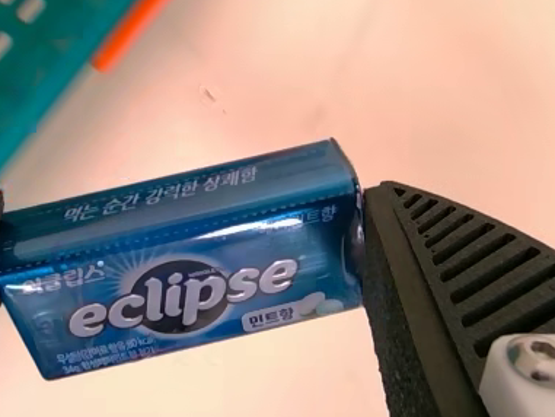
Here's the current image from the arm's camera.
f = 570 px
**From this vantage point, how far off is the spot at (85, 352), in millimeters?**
About 119mm.

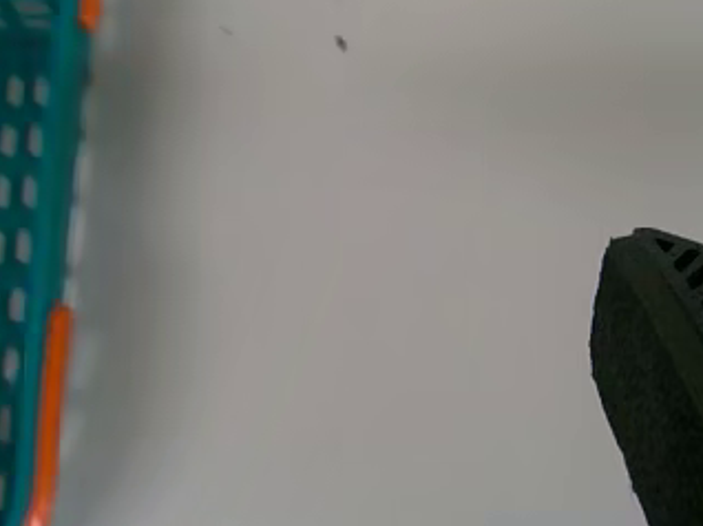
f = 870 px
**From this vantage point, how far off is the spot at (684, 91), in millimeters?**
About 444mm.

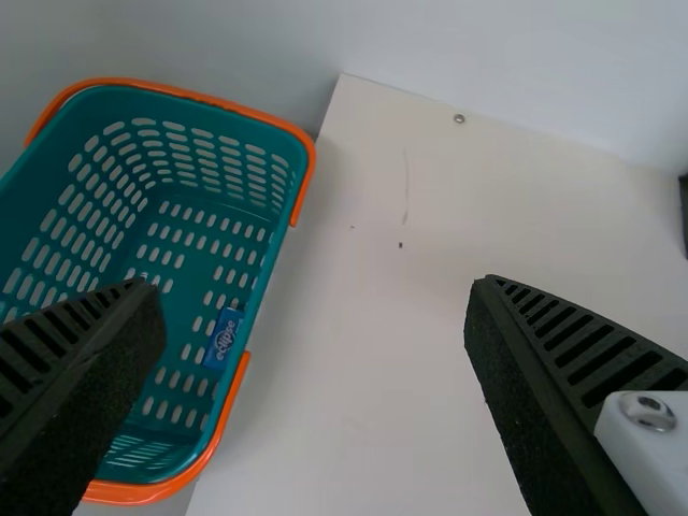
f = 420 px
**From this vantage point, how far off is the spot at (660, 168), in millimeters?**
About 572mm.

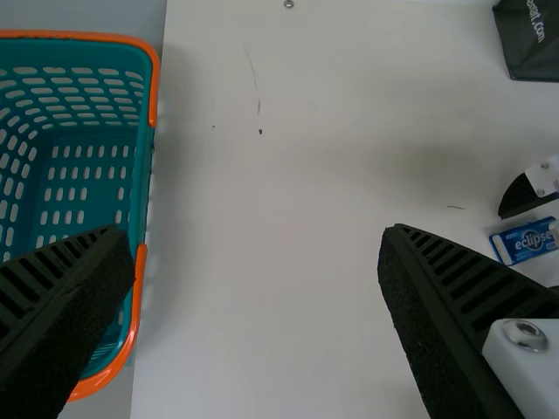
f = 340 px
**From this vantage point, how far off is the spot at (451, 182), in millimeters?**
About 423mm.

